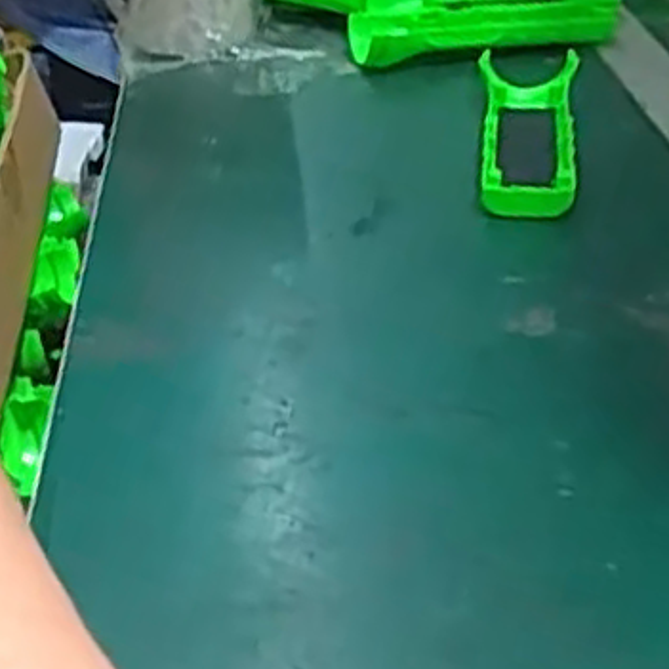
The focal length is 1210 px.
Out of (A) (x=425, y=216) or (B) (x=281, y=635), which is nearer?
(B) (x=281, y=635)

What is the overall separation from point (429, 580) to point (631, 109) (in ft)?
1.388

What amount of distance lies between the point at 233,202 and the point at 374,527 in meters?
0.270

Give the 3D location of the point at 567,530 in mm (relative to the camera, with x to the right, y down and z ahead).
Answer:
(75, 64, 404)

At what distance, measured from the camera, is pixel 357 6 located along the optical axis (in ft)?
2.786

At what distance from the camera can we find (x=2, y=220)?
662mm

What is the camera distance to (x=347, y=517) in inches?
16.21

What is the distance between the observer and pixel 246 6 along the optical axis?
2.776ft

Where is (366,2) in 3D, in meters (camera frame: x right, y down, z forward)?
(0.021, -0.228, 0.845)

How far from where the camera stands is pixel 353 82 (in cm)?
78.6

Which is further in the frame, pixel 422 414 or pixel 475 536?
pixel 422 414

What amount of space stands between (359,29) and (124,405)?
408mm

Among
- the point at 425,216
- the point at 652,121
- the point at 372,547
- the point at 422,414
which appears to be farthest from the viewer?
the point at 652,121

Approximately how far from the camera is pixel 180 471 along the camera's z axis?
43.5cm

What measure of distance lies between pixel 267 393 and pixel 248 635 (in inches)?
5.23

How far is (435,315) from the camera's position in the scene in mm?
527

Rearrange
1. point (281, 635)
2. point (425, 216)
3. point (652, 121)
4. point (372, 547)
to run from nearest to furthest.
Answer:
point (281, 635)
point (372, 547)
point (425, 216)
point (652, 121)

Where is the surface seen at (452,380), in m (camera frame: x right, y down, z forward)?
(0.045, 0.018, 0.483)

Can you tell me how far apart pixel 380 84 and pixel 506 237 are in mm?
231

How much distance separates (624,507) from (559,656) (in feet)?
0.247

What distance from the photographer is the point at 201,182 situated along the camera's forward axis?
2.163ft

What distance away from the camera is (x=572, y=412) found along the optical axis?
0.463 m
